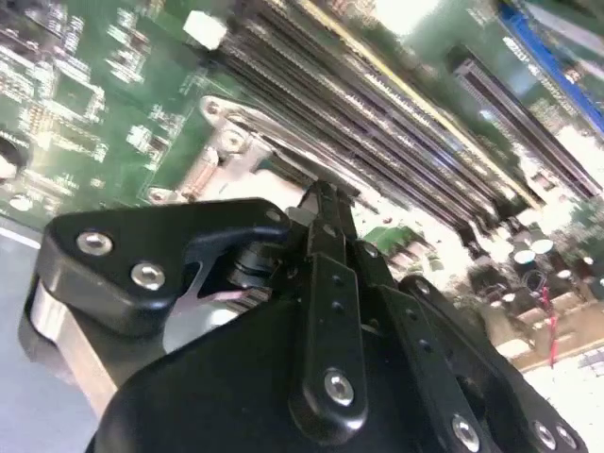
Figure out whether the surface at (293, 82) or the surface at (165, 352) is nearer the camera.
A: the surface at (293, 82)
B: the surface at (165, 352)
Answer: B: the surface at (165, 352)
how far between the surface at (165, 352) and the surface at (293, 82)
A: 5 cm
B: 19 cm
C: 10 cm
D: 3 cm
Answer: C: 10 cm
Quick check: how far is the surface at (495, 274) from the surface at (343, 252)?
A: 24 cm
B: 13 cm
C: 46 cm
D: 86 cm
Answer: B: 13 cm
